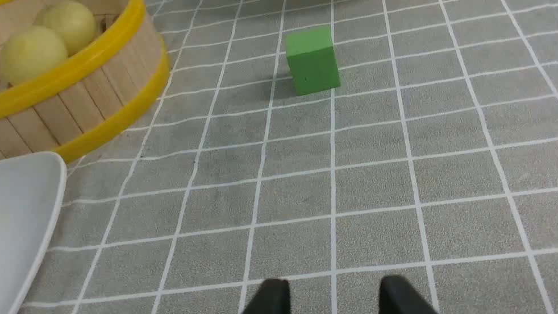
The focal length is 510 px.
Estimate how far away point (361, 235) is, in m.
0.286
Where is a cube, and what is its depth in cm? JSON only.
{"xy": [312, 58], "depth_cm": 37.8}
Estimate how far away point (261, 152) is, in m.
0.358
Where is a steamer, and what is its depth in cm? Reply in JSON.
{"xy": [107, 76], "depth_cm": 39.0}
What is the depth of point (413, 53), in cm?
40.9
